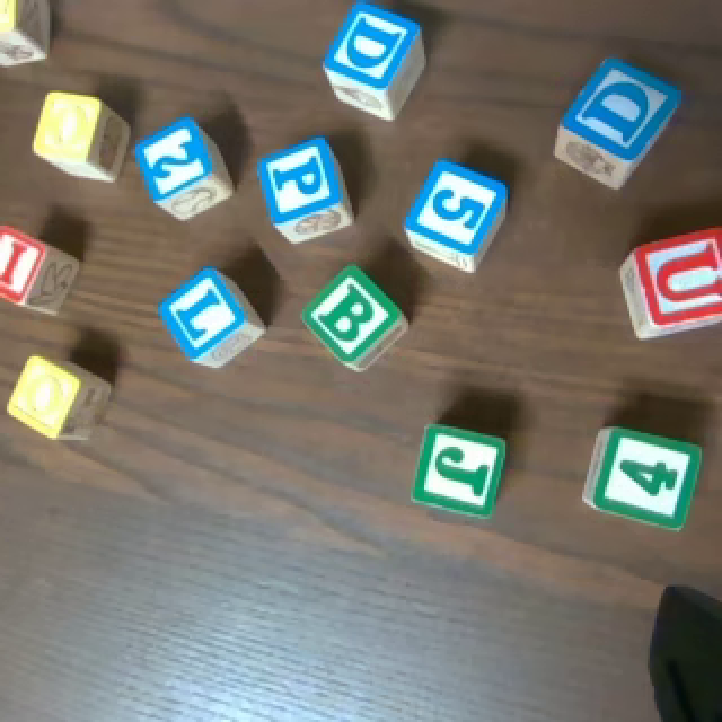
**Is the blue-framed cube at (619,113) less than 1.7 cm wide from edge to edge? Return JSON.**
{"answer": false}

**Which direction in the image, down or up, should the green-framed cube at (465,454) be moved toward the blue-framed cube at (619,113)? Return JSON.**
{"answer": "up"}

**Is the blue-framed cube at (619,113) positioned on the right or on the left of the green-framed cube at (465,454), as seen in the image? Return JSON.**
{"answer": "right"}

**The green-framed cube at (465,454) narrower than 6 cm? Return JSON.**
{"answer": true}

